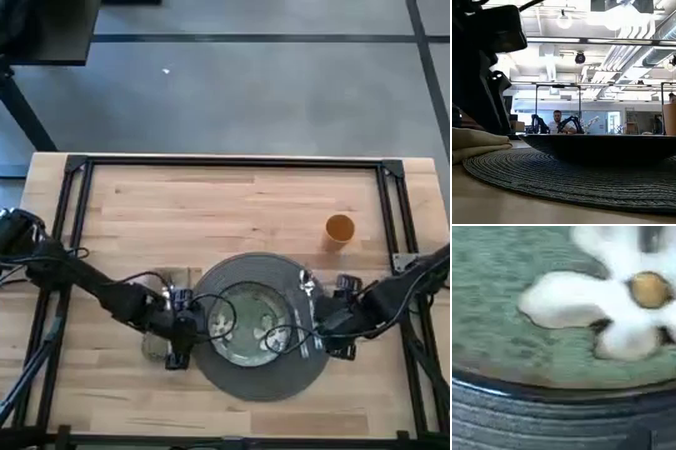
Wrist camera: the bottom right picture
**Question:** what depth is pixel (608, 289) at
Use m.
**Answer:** 0.151 m

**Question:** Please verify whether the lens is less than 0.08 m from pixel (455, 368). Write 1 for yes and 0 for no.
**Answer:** 0

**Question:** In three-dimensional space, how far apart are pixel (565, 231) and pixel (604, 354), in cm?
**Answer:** 4.9 cm

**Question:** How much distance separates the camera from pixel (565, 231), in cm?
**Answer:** 16.3 cm

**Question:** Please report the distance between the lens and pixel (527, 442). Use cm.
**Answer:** 14.3 cm

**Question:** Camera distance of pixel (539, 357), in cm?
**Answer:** 15.1 cm

